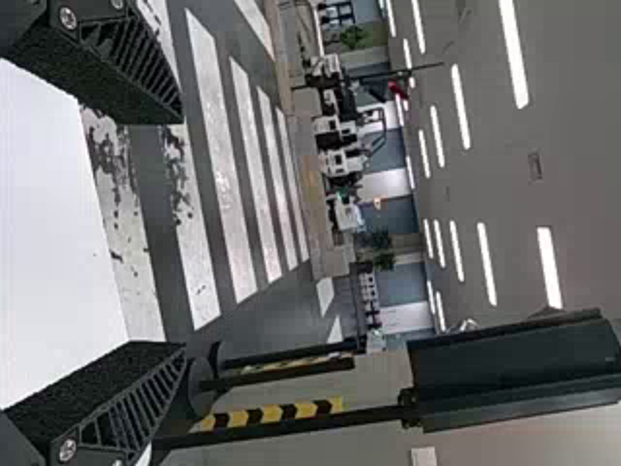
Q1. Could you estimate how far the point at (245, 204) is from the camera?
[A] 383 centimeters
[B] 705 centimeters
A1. A

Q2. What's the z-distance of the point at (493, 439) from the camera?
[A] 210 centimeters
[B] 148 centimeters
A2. A

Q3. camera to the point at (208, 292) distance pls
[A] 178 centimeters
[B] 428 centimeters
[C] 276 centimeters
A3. C

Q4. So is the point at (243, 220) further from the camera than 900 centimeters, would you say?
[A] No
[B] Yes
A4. A

